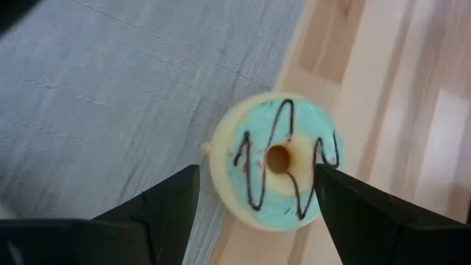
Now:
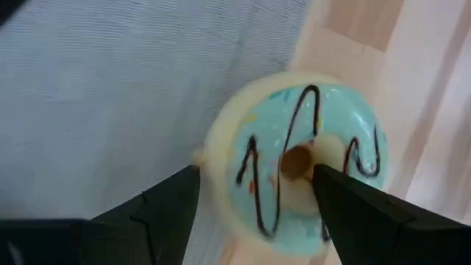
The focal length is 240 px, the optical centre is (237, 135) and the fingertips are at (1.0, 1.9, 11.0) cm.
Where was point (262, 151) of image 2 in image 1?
[253, 142]
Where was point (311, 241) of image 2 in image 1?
[288, 216]
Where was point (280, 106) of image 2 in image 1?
[266, 112]
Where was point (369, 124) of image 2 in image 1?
[329, 128]
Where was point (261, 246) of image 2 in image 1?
[250, 220]
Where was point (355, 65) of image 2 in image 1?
[320, 92]
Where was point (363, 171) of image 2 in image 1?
[326, 162]
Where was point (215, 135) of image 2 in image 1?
[219, 131]
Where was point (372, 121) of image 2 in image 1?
[331, 126]
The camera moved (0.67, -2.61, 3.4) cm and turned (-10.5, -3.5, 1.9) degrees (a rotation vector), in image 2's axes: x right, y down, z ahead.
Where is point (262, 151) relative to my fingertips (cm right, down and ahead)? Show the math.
Same point in image 1: (253, 142)
Lens distortion: small
Corrected for the turn = (253, 142) rotated by (10.5, 3.5, -1.9) degrees = (268, 97)
Shift in y = 97 - 151 = -54 px
Pixels from centre = 97 - 135 = -38 px
Depth = (focal length * move down - pixels from centre * move ahead) / shift = (240 * (-2.61) - (-38) * 3.4) / (-54) = (-626.4 - (-129.2)) / (-54) = -497.2 / (-54) = 9.2 cm
Right of the camera = (x - centre x) * depth / focal length = (262 - 237) * 9.2 / 240 = 1.0 cm
Down from the camera = (y - centre y) * depth / focal length = (151 - 135) * 9.2 / 240 = 0.6 cm
Offset = (right, down, depth) - fingertips = (1.0, 0.6, 9.2) - (1.0, 1.9, 11.0) = (0.0, -1.3, -1.8) cm
Between the fingers? no
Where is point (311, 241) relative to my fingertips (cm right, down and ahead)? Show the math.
Same point in image 1: (288, 216)
Lens distortion: small
Corrected for the turn = (288, 216) rotated by (10.5, 3.5, -1.9) degrees = (303, 168)
Shift in y = 168 - 241 = -73 px
Pixels from centre = 168 - 135 = 33 px
Depth = (focal length * move down - pixels from centre * move ahead) / shift = (240 * (-2.61) - 33 * 3.4) / (-73) = (-626.4 - 112.2) / (-73) = -738.6 / (-73) = 10.1 cm
Right of the camera = (x - centre x) * depth / focal length = (311 - 237) * 10.1 / 240 = 3.1 cm
Down from the camera = (y - centre y) * depth / focal length = (241 - 135) * 10.1 / 240 = 4.5 cm
Offset = (right, down, depth) - fingertips = (3.1, 4.5, 10.1) - (1.0, 1.9, 11.0) = (2.1, 2.6, -0.9) cm
Between the fingers? no
